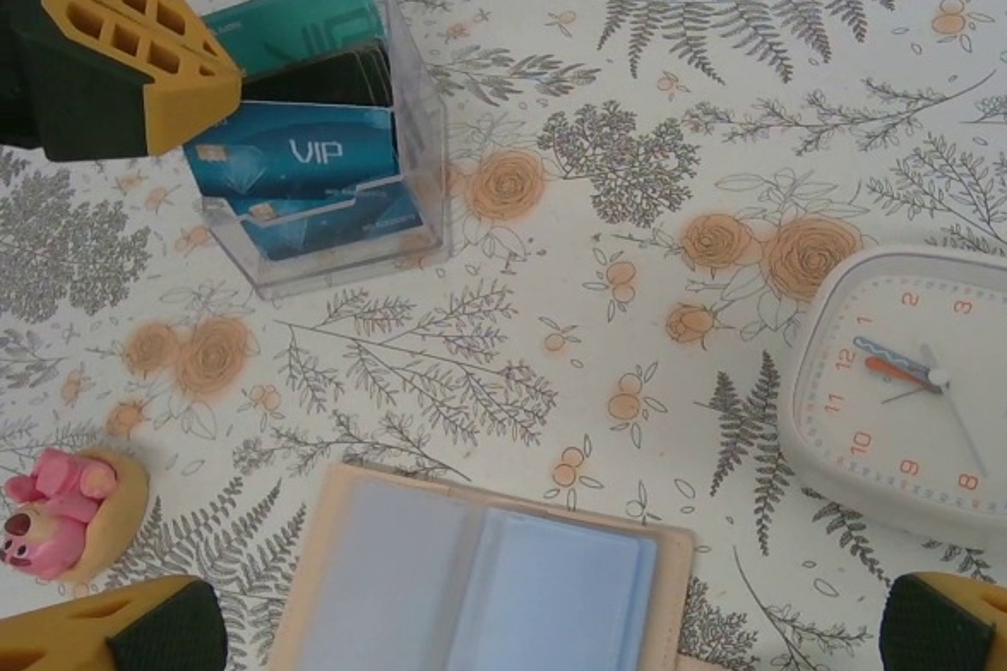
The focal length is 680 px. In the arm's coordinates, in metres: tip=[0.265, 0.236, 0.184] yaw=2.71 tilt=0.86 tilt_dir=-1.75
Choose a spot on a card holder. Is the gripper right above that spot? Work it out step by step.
Card holder: at (471, 639)
Going straight down, the gripper lands at: (682, 617)
Error right in the picture ~ -0.079 m
Error up in the picture ~ -0.007 m
Picture right, in the arm's axes = (cos(yaw), sin(yaw)) = (cos(2.71), sin(2.71)) = (-0.908, 0.418)
Picture up, in the arm's axes = (-sin(yaw), cos(yaw)) = (-0.418, -0.908)
Move = error right * picture right + error up * picture up = -0.079 * (-0.908, 0.418) + (-0.007) * (-0.418, -0.908) = (0.075, -0.027) m
Target = tip + move = (0.265, 0.236) + (0.075, -0.027) = (0.340, 0.209) m
Length of the move = sqrt(0.075**2 + (-0.027)**2) = 0.080 m
Lined up (within 0.02 m)? 0.080 >= 0.02, so no
